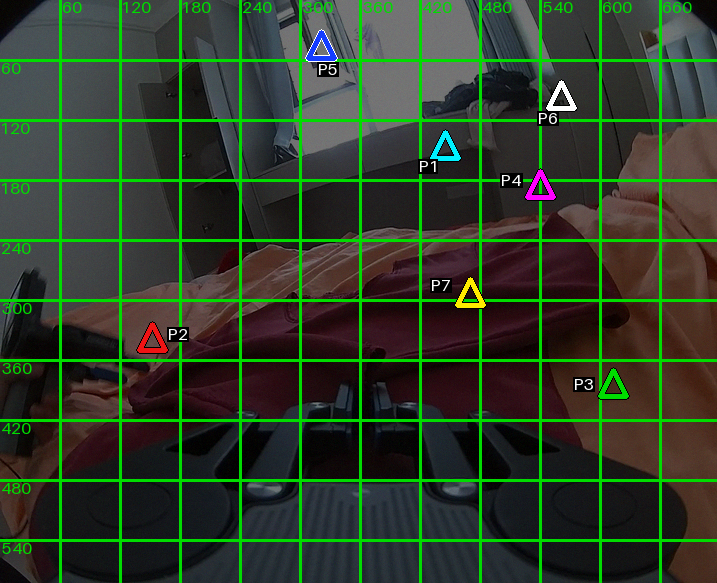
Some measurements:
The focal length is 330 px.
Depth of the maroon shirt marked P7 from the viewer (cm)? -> about 21 cm
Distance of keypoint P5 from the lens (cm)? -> about 164 cm
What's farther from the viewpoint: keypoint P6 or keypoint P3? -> keypoint P6
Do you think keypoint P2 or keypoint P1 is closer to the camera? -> keypoint P2
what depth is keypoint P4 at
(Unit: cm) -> about 146 cm
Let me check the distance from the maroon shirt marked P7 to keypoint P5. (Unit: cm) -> about 229 cm
